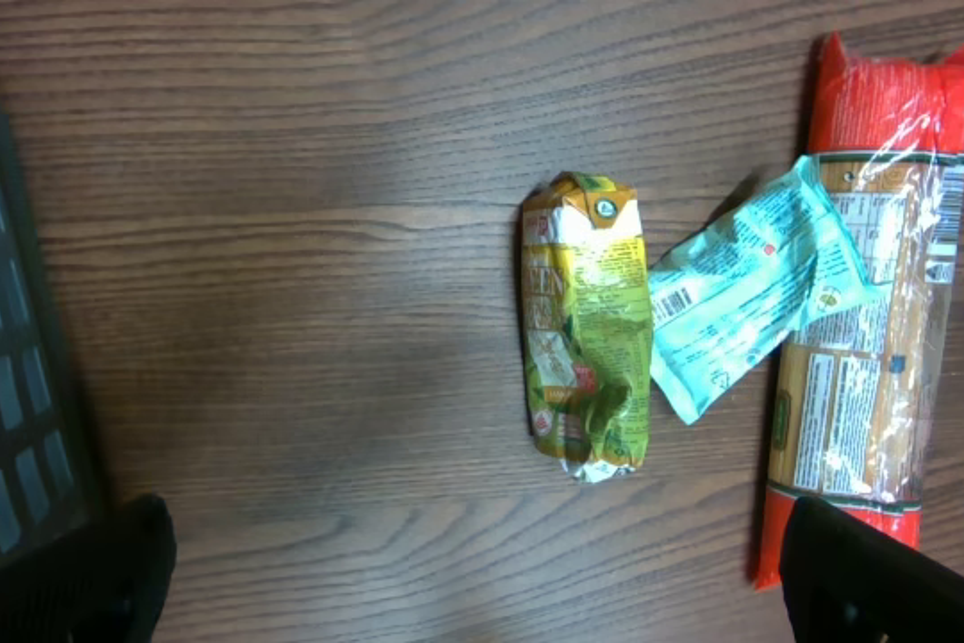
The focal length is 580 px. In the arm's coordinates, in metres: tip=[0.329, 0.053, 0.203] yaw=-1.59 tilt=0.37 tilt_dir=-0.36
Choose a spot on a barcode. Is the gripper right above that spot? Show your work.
Barcode: at (943, 242)
Going straight down, the gripper lands at: (416, 342)
Offset right in the picture ≈ 0.265 m
Offset up in the picture ≈ 0.055 m
Picture right, in the arm's axes = (cos(yaw), sin(yaw)) = (cos(-1.59), sin(-1.59)) = (-0.019, -1.000)
Picture up, in the arm's axes = (-sin(yaw), cos(yaw)) = (1.000, -0.019)
Move = offset right · picture right + offset up · picture up = 0.265 · (-0.019, -1.000) + 0.055 · (1.000, -0.019) = (0.050, -0.266) m
New position = tip + move = (0.329, 0.053) + (0.050, -0.266) = (0.379, -0.213) m
Length of the move = √(0.050² + (-0.266)²) = 0.271 m
Lined up (within 0.02 m)? 0.271 ≥ 0.02, so no
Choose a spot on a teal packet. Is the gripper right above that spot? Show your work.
Teal packet: at (764, 274)
Going straight down, the gripper lands at: (416, 342)
Offset right in the picture ≈ 0.173 m
Offset up in the picture ≈ 0.038 m
Picture right, in the arm's axes = (cos(yaw), sin(yaw)) = (cos(-1.59), sin(-1.59)) = (-0.019, -1.000)
Picture up, in the arm's axes = (-sin(yaw), cos(yaw)) = (1.000, -0.019)
Move = offset right · picture right + offset up · picture up = 0.173 · (-0.019, -1.000) + 0.038 · (1.000, -0.019) = (0.035, -0.174) m
New position = tip + move = (0.329, 0.053) + (0.035, -0.174) = (0.364, -0.121) m
Length of the move = √(0.035² + (-0.174)²) = 0.177 m
Lined up (within 0.02 m)? 0.177 ≥ 0.02, so no
